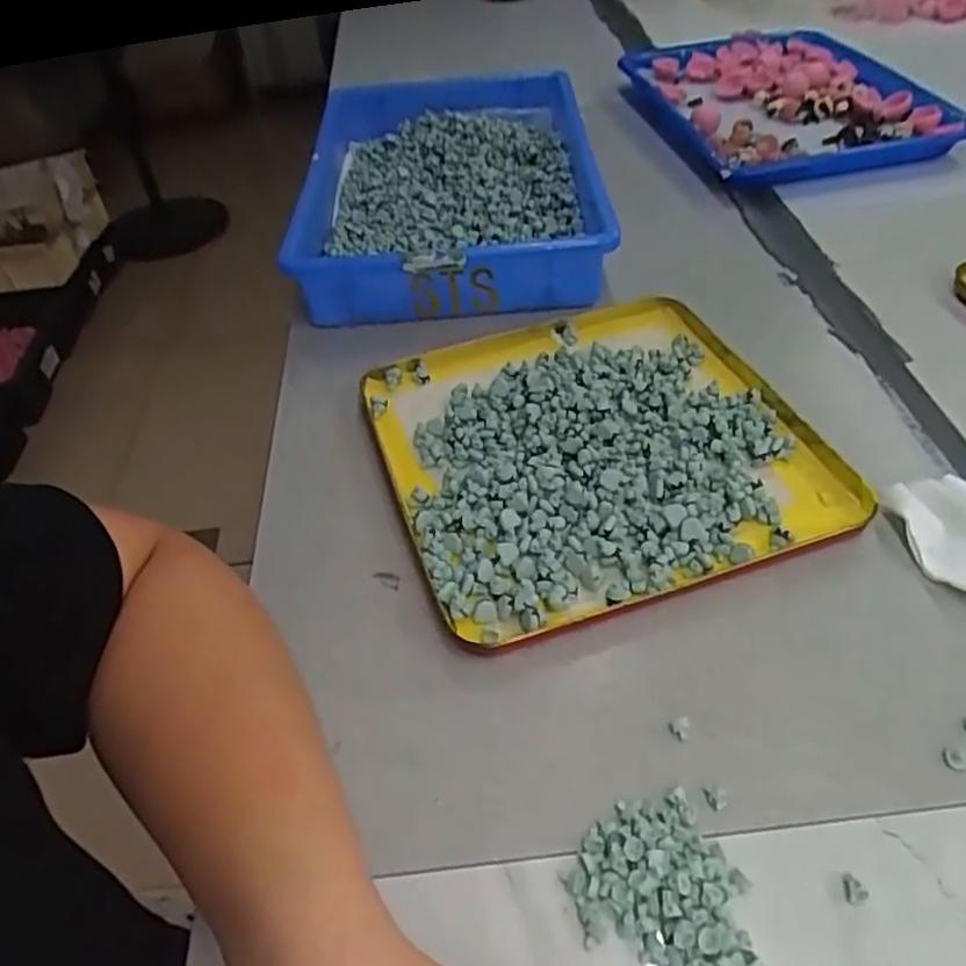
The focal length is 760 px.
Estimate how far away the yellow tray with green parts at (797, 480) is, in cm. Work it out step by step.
Endpoints: (444, 622), (866, 482)
Real size ≈ 27.5 cm
Size in the image = √((866 − 444)² + (622 − 482)²) = 445 px
Depth = focal length × real size / size in the image = 760 × 27.5 / 445 = 47.0 cm
